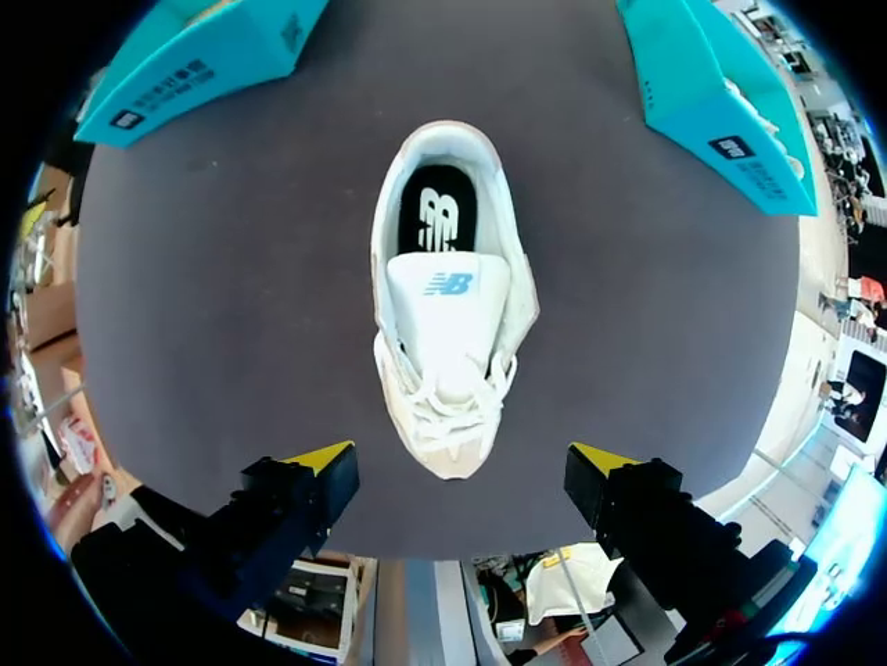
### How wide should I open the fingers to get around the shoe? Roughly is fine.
My estimate is 4in.

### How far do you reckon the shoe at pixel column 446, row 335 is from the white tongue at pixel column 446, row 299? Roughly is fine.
roughly 1in

